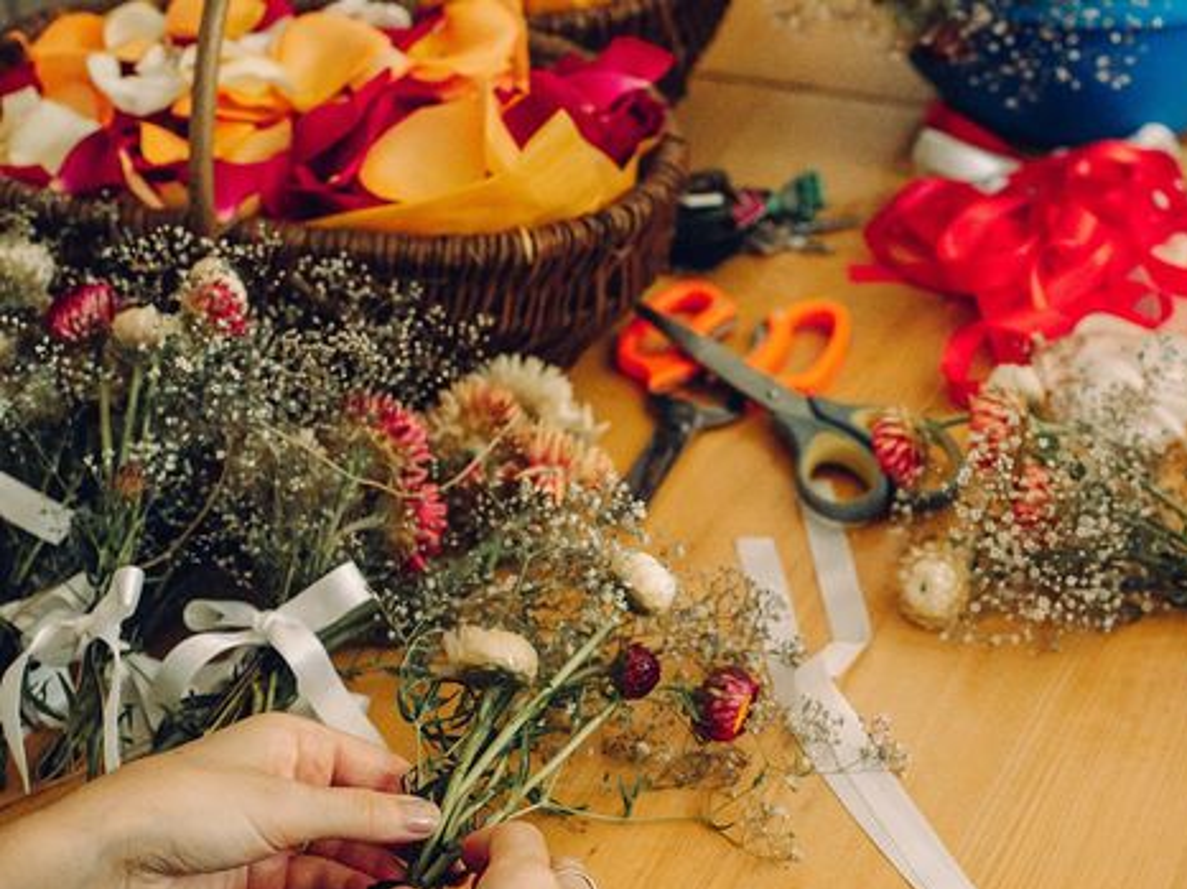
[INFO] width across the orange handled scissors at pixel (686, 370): 0.11 m.
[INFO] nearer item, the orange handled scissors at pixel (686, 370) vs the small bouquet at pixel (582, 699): The small bouquet.
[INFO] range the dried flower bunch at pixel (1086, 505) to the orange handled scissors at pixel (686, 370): 0.25 m.
